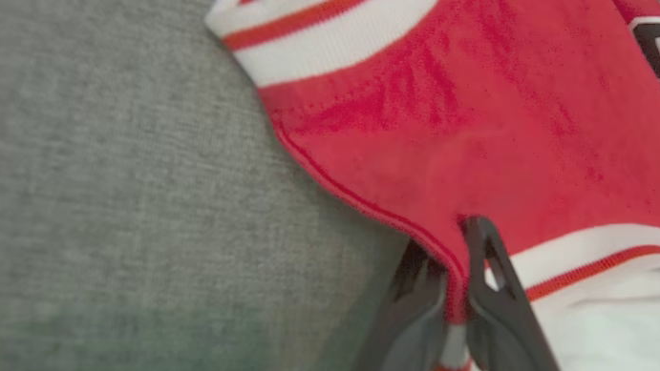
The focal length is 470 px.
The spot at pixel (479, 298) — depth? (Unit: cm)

The spot at pixel (479, 298) lies at roughly 7.9 centimeters from the camera.

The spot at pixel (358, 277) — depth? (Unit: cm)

The spot at pixel (358, 277) lies at roughly 10.4 centimeters from the camera.

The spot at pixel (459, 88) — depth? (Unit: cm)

The spot at pixel (459, 88) lies at roughly 11.8 centimeters from the camera.

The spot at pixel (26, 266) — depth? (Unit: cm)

The spot at pixel (26, 266) lies at roughly 8.7 centimeters from the camera.

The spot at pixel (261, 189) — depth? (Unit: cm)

The spot at pixel (261, 189) lies at roughly 10.1 centimeters from the camera.

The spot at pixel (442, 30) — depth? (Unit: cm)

The spot at pixel (442, 30) lies at roughly 12.0 centimeters from the camera.

